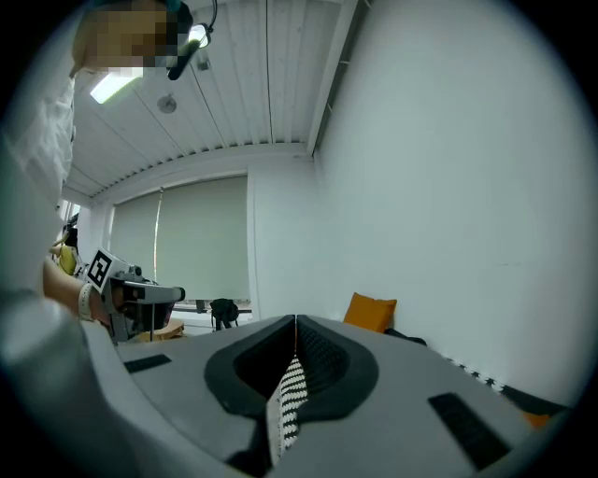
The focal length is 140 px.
Find the distance between the spot at pixel (382, 326) and the camera. -> Roughly 2.0 ft
Find the distance between the spot at pixel (243, 201) and the camera. -> Roughly 6.2 ft
Find the distance between the spot at pixel (316, 217) and the camera. -> Roughly 5.9 ft
Find the distance between the spot at pixel (279, 314) and the camera. -> Roughly 5.2 ft
